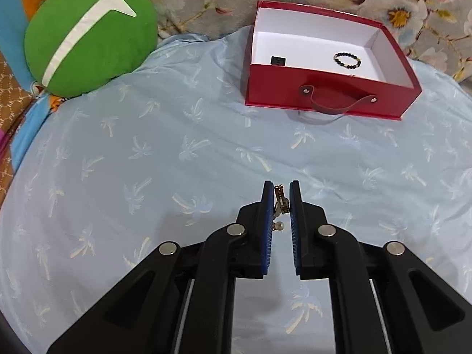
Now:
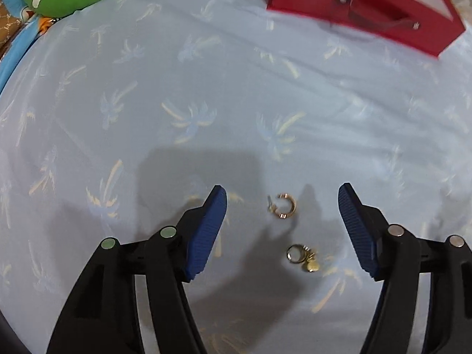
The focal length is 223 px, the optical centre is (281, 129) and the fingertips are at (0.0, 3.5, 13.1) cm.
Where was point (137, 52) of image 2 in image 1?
[146, 150]
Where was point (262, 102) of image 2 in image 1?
[243, 193]
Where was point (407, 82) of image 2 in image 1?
[364, 155]
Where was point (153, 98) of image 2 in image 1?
[165, 191]
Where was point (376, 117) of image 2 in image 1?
[332, 194]
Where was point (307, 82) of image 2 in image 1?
[277, 173]
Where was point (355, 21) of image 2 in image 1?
[318, 108]
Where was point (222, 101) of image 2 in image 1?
[215, 194]
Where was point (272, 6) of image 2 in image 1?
[249, 101]
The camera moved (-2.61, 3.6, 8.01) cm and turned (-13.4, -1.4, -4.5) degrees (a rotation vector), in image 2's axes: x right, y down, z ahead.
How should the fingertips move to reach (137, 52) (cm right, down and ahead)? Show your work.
In image 1: (146, 150)
Lens distortion: too large to triangulate
Depth by eye ≈ 20.4 cm
Right of the camera ≈ -16.3 cm
Down from the camera ≈ -8.7 cm
From the fingertips = (right, down, depth) − fingertips = (-16.3, -8.7, 20.4) − (0.0, 3.5, 13.1) = (-16.3, -12.2, 7.3) cm
Is that point where the fingertips would close? no
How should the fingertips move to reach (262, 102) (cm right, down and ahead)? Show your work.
In image 1: (243, 193)
Lens distortion: too large to triangulate
Depth by eye ≈ 19.6 cm
Right of the camera = (x − centre x) × depth ÷ focal length = (262 − 281) × 19.6 ÷ 223 = -1.7 cm
Down from the camera = (y − centre y) × depth ÷ focal length = (102 − 129) × 19.6 ÷ 223 = -2.4 cm
From the fingertips = (right, down, depth) − fingertips = (-1.7, -2.4, 19.6) − (0.0, 3.5, 13.1) = (-1.7, -5.9, 6.5) cm
Is that point where the fingertips would close? no
